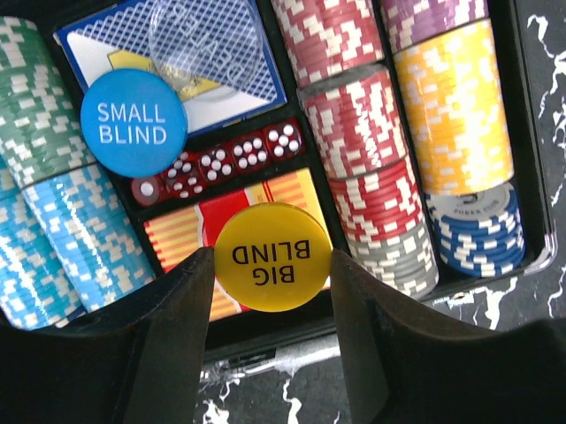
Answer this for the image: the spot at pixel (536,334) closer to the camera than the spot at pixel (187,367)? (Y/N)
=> Y
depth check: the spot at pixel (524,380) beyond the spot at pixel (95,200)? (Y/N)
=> N
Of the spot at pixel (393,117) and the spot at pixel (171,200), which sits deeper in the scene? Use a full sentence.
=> Of the spot at pixel (393,117) and the spot at pixel (171,200), the one with the larger depth is the spot at pixel (171,200).
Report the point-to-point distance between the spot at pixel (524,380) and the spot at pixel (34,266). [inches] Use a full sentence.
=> distance from the spot at pixel (524,380) to the spot at pixel (34,266) is roughly 8.0 in
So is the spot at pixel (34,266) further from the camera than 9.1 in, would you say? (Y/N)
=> N
